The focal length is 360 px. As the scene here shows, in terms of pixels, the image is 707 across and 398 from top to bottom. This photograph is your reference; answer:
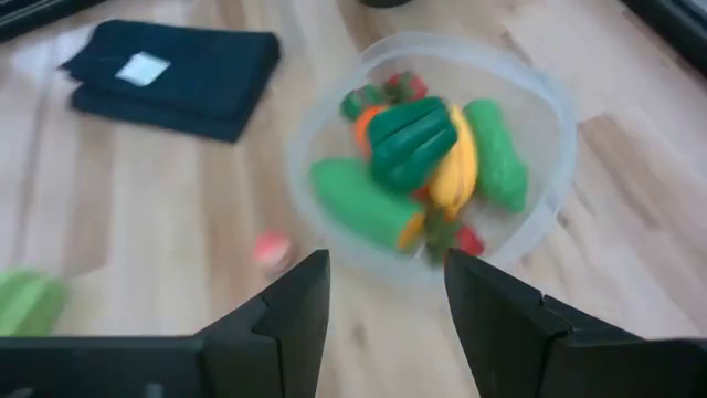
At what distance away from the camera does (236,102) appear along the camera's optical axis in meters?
0.335

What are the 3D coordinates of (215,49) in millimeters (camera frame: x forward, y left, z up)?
(374, 146, 159)

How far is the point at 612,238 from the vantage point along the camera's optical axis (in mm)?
231

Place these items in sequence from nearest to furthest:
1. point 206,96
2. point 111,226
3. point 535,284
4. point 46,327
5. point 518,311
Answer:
point 518,311 → point 535,284 → point 46,327 → point 111,226 → point 206,96

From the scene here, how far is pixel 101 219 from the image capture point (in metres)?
0.325

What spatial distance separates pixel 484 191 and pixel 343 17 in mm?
253

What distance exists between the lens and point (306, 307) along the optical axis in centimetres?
7.4

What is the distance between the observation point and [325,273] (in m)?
0.091

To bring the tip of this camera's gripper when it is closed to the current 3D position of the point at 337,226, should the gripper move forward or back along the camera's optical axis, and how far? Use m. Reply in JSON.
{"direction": "forward", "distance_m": 0.116}

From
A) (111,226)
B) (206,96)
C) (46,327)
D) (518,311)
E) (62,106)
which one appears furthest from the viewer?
(62,106)

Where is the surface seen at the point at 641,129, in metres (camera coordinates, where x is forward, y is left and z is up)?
(0.258, -0.207, 0.052)

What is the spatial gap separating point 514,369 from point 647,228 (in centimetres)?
22.5

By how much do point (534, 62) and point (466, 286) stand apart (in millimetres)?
284

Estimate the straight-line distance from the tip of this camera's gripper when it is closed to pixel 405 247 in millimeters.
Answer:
105

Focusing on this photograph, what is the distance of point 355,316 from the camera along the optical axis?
24.2cm

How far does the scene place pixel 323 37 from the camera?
0.371 m

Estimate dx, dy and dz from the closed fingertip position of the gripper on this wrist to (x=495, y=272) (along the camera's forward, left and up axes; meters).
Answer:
(-0.022, -0.024, 0.001)

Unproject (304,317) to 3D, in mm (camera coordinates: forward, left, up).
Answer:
(72, 10, -23)

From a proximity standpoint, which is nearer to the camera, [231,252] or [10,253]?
[231,252]

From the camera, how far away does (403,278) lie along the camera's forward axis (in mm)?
247

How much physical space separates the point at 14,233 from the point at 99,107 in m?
0.147

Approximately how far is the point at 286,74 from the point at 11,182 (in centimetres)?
30.8

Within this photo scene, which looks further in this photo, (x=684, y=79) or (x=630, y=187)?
(x=684, y=79)

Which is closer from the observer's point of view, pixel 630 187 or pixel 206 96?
pixel 630 187

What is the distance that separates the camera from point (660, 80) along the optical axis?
0.892 feet

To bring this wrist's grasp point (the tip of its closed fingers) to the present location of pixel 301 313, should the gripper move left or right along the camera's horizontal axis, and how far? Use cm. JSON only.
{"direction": "left", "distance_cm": 2.1}

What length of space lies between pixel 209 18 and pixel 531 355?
0.486 meters
